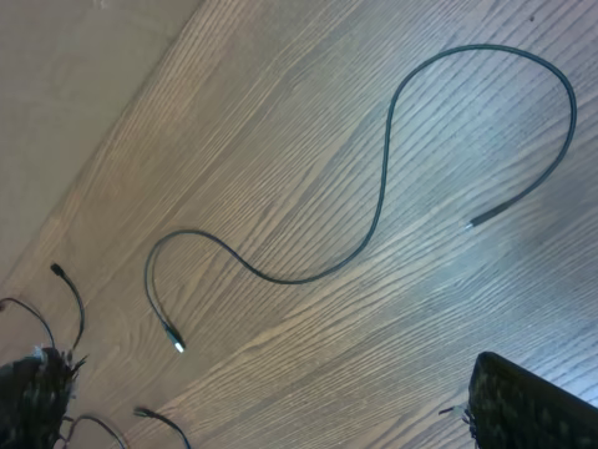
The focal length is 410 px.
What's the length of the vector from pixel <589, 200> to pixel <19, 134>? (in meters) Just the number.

0.636

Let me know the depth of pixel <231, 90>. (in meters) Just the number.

0.499

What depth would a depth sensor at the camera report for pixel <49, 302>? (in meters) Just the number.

0.710

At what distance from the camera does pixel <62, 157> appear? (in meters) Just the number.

0.583

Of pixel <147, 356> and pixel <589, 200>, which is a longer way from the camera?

pixel <147, 356>

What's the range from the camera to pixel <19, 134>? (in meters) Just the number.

0.497

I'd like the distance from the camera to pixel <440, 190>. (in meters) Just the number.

0.414

